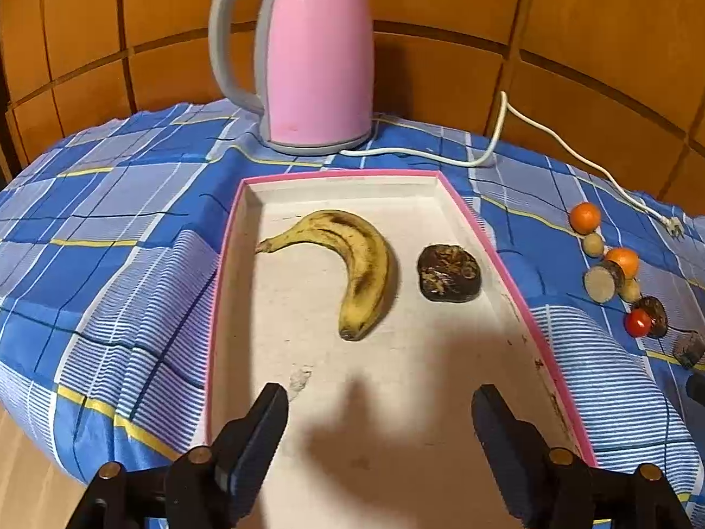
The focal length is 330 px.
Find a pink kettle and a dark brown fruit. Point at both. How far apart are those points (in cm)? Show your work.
Pink kettle: at (313, 32), depth ≈ 25.4 cm
Dark brown fruit: at (449, 272), depth ≈ 21.9 cm
Offset across the image ≈ 27.7 cm
Depth offset = 25.4 - 21.9 = 3.5 cm
Distance = sqrt(offset across the image^2 + depth offset^2) = sqrt(27.7^2 + 3.5^2) = 27.9 cm
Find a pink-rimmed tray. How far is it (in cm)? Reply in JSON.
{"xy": [380, 492], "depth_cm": 14.7}
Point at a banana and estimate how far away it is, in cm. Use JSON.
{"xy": [337, 231], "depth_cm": 23.8}
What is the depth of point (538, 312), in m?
0.219
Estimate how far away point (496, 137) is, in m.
0.349
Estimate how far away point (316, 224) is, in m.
0.247
